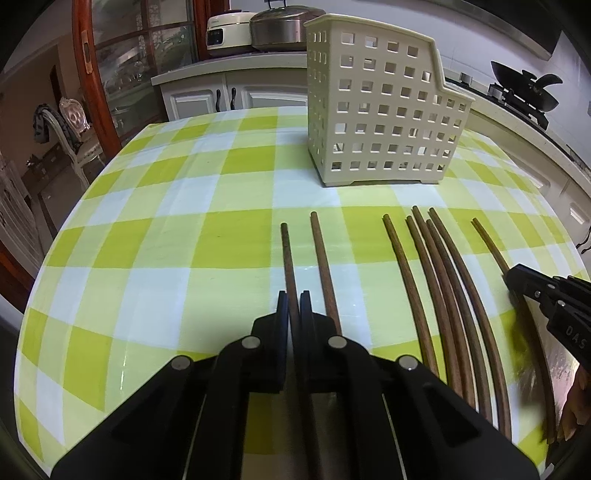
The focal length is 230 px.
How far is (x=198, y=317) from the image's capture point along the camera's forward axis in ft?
0.417

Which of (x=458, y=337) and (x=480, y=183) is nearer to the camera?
(x=458, y=337)

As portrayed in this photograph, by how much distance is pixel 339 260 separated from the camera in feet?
0.503

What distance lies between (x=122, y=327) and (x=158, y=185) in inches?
6.40

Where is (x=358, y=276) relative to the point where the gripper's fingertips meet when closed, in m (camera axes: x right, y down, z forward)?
(0.042, -0.013, 0.014)

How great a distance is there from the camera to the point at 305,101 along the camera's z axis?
55.8 centimetres

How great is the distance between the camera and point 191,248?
162mm

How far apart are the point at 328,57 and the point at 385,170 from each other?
4.56 inches

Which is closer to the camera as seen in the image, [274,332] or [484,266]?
[274,332]

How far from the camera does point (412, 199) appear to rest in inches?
7.72

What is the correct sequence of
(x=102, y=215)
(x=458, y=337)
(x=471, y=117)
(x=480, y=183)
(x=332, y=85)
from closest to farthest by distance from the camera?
(x=458, y=337), (x=332, y=85), (x=102, y=215), (x=480, y=183), (x=471, y=117)

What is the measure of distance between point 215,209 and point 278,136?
0.151 meters

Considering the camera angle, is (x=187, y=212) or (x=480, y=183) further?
(x=480, y=183)

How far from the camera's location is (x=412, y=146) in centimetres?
17.5

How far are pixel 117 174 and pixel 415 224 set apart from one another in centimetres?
38.2

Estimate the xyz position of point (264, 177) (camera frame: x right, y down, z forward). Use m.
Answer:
(-0.029, -0.064, 0.216)

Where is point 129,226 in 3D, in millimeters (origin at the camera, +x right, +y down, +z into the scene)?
(-160, -16, 179)

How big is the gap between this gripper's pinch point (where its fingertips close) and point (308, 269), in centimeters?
2.7

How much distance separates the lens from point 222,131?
30.1cm

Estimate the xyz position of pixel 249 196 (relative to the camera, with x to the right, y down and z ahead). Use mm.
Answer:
(-40, -42, 198)

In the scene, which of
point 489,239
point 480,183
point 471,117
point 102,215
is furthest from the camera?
point 471,117

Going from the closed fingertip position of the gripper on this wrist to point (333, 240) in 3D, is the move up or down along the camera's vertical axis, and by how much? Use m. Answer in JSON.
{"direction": "up", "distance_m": 0.037}

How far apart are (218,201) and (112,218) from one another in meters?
0.130

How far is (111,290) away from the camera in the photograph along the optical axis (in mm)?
136

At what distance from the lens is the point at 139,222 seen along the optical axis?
18.2cm

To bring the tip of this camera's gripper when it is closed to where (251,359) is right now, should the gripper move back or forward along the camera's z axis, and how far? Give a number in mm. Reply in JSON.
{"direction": "back", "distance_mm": 62}

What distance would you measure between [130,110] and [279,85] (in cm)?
77.3
